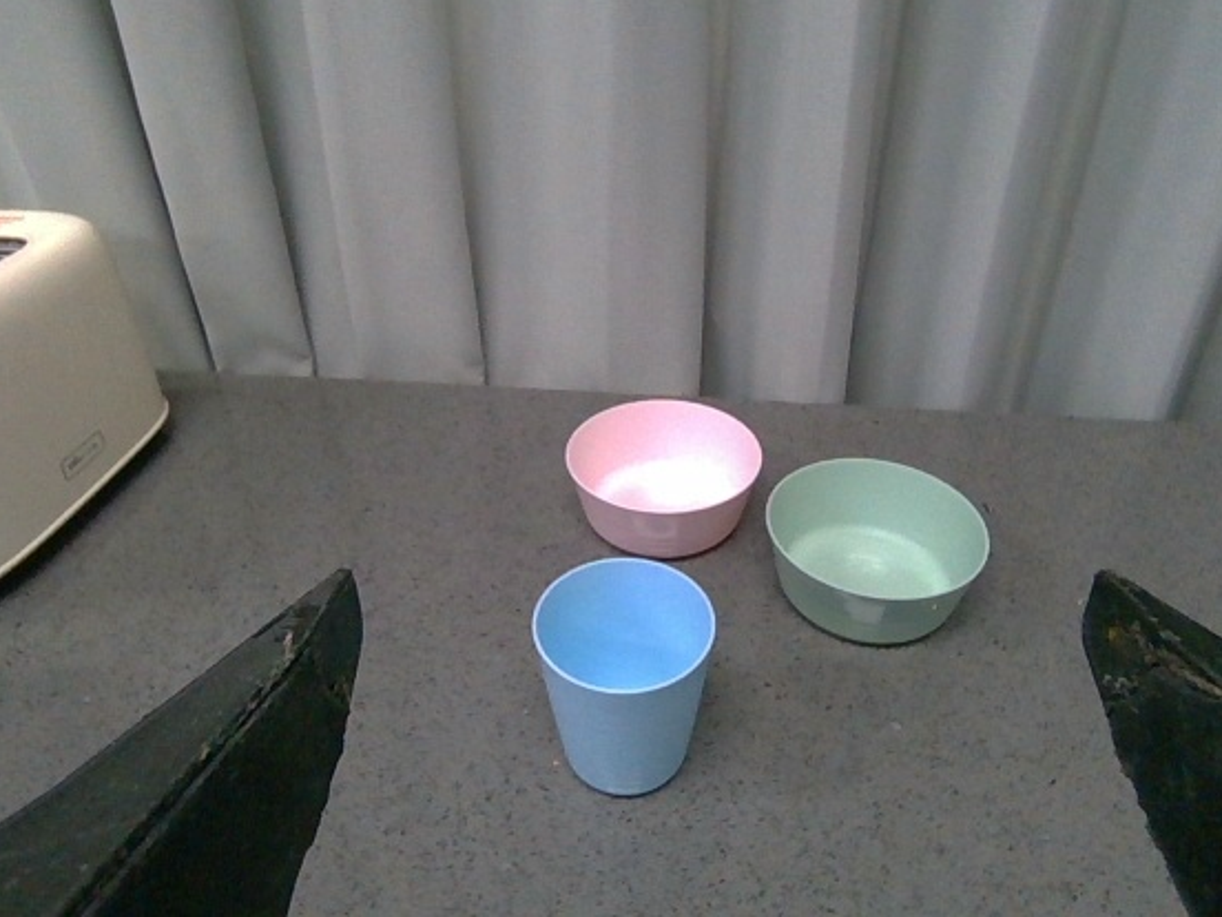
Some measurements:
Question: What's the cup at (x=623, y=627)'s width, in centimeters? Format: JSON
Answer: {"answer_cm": 6.4}

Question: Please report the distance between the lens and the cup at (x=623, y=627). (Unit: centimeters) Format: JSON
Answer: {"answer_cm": 41.3}

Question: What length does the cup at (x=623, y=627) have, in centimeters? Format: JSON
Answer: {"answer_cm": 10.0}

